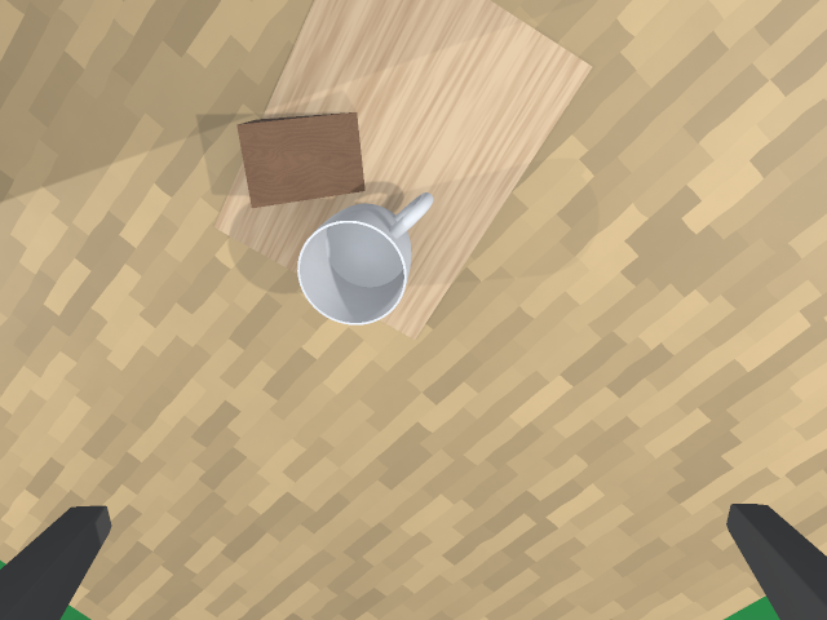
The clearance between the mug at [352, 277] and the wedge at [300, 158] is 1 centimetre.
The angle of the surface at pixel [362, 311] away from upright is 1°.
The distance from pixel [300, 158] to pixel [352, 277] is 11 centimetres.
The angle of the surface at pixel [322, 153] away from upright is 62°.
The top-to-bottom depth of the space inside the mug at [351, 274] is 7 centimetres.
